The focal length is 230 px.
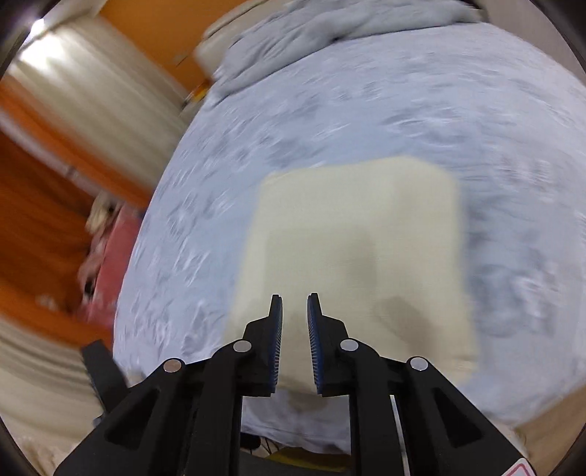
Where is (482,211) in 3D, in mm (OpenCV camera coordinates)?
(234, -35, 206)

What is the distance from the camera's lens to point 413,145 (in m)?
0.300

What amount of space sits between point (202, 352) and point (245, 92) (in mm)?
978

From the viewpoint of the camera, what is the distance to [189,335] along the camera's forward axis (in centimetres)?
36.3

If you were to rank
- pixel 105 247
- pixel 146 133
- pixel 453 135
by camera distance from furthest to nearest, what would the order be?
pixel 146 133, pixel 105 247, pixel 453 135

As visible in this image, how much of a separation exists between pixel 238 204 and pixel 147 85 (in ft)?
6.600

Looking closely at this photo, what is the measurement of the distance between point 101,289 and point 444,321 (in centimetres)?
160.4

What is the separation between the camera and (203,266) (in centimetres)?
42.4

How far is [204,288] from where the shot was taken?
0.394 meters

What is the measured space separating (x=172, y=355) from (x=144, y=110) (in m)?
1.901

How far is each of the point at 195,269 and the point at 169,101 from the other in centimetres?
205.2

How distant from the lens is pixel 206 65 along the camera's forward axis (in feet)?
4.487

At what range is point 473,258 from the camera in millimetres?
194

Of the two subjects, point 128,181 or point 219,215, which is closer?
point 219,215

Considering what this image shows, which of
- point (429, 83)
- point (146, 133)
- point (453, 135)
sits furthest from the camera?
point (146, 133)

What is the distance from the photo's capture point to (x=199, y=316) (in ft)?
1.211

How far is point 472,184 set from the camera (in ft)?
0.739

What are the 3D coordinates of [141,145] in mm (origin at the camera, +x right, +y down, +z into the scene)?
(-1148, -715, 1343)

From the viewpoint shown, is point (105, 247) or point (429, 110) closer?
point (429, 110)

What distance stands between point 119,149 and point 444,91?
178.7cm

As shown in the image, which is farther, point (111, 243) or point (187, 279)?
point (111, 243)

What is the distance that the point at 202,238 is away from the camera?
46.7 centimetres

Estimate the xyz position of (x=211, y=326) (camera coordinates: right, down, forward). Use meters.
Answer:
(-0.137, 0.147, 0.345)
